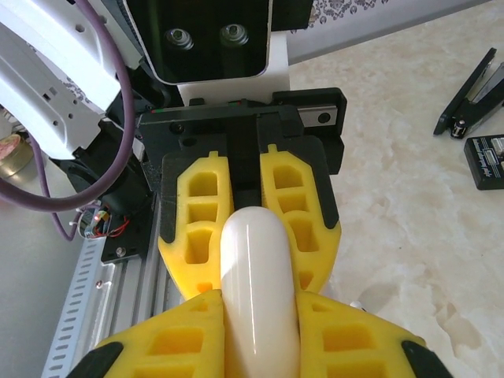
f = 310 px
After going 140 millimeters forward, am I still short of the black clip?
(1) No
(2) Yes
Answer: (2)
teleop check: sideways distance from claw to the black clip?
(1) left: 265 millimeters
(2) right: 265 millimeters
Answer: (2)
